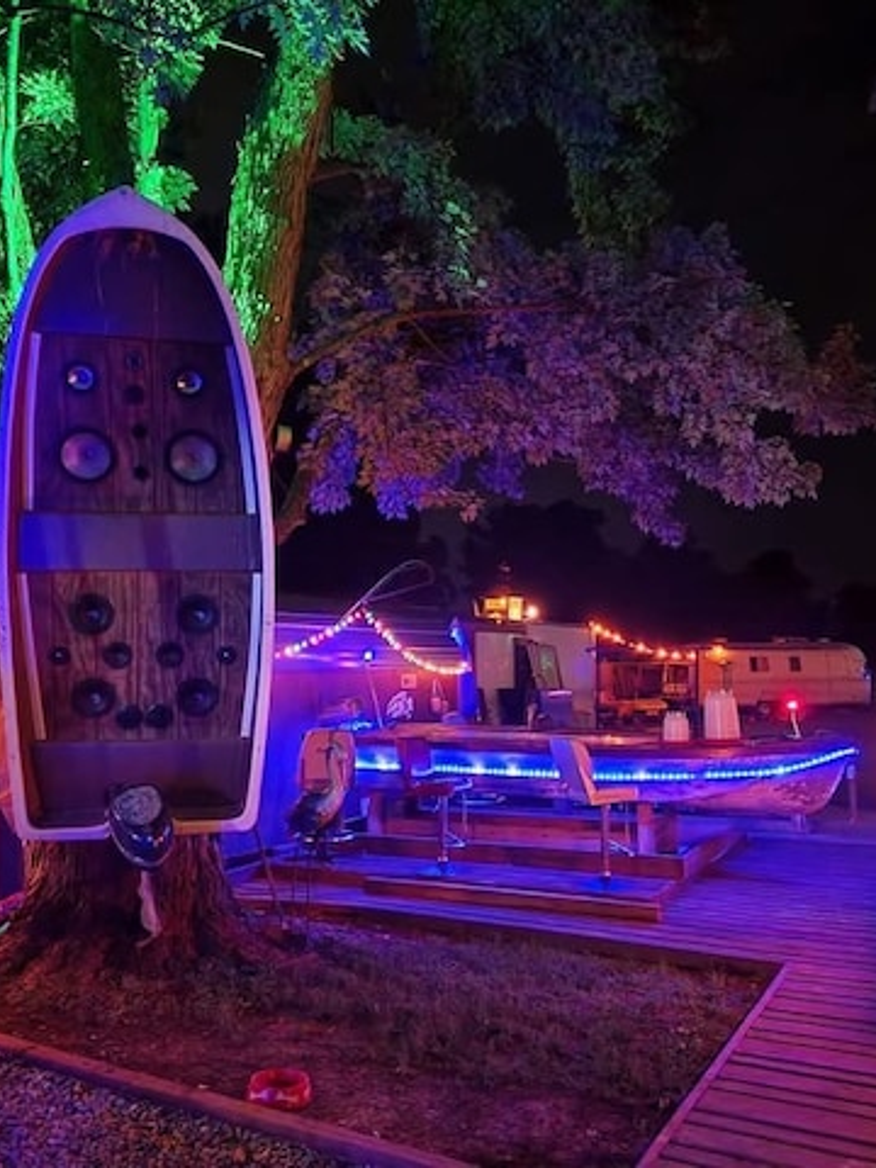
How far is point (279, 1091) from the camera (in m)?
3.666
